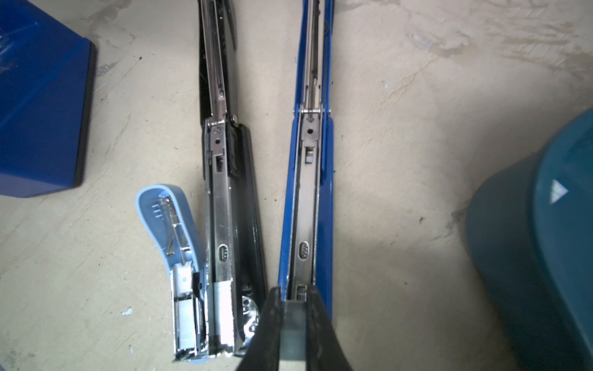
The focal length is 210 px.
**Is the grey strip at [293, 331] or is the surface at [184, 70] the farther one from the camera?**
the surface at [184, 70]

**Can you estimate how far the surface at [250, 98] is from the grey strip at [293, 331]? No need to be exact.**
16 centimetres

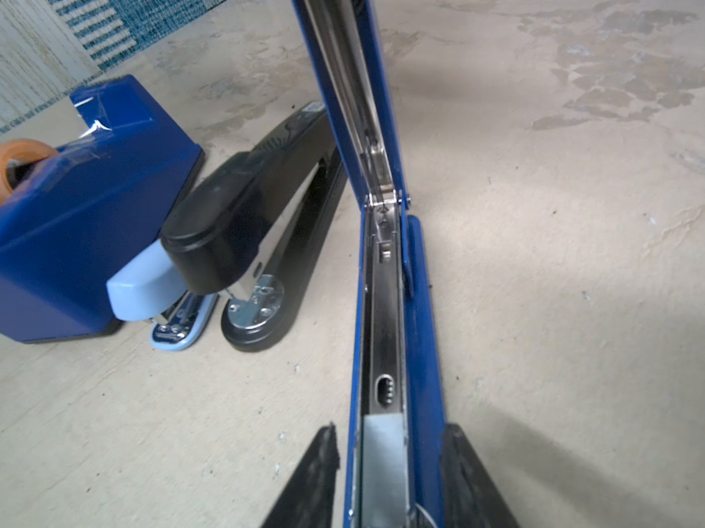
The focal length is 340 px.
**Is the surface at [79, 438] or is the tabletop at [644, 323] the farther one from the camera?**
the surface at [79, 438]

**Can you estimate how far the tabletop at [644, 323] is from the surface at [156, 35]? No need to be exact.**
74 centimetres

